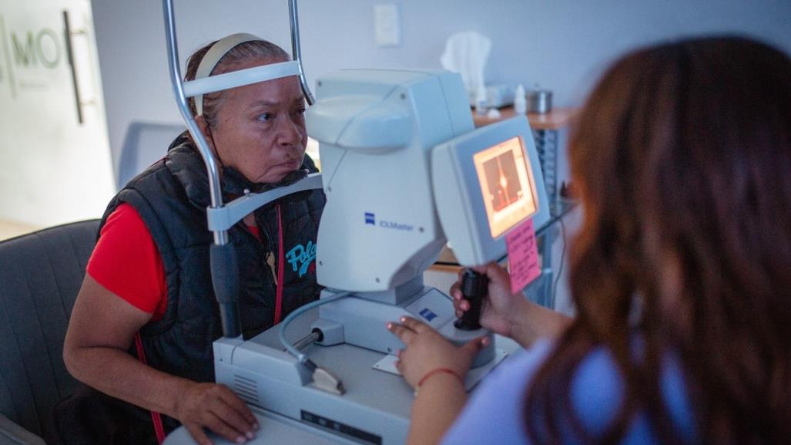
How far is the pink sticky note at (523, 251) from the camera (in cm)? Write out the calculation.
Endpoints: (517, 225), (527, 286)
Actual span: about 8.5 cm
Span in the image = sqrt((527 - 517)^2 + (286 - 225)^2) = 62 px
Focal length: about 650 px
Depth = focal length * actual span / span in the image = 650 * 8.5 / 62 = 89.1 cm
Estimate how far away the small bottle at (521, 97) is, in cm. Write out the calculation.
Endpoints: (520, 84), (520, 115)
Actual span: about 10.1 cm
Span in the image = 115 - 84 = 31 px
Depth = focal length * actual span / span in the image = 650 * 10.1 / 31 = 211.8 cm
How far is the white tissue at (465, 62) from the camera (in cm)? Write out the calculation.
Endpoints: (471, 30), (471, 95)
Actual span: about 22.8 cm
Span in the image = 95 - 30 = 65 px
Depth = focal length * actual span / span in the image = 650 * 22.8 / 65 = 228.0 cm
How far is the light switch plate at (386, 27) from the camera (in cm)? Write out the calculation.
Endpoints: (385, 3), (387, 46)
Actual span: about 16.7 cm
Span in the image = sqrt((387 - 385)^2 + (46 - 3)^2) = 43 px
Depth = focal length * actual span / span in the image = 650 * 16.7 / 43 = 252.4 cm
